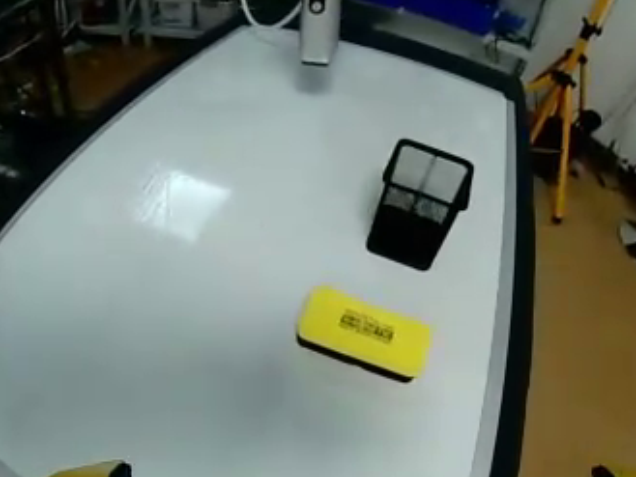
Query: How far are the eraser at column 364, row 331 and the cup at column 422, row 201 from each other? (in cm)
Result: Straight line: 12.2 centimeters.
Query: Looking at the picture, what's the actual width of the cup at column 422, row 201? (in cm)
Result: 6.9 centimeters wide.
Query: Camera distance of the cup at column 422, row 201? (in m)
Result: It's 0.346 meters away.
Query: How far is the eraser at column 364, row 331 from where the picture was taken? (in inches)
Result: I'd say 13.5 inches.
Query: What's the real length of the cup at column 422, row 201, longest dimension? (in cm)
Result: 12.1 centimeters.
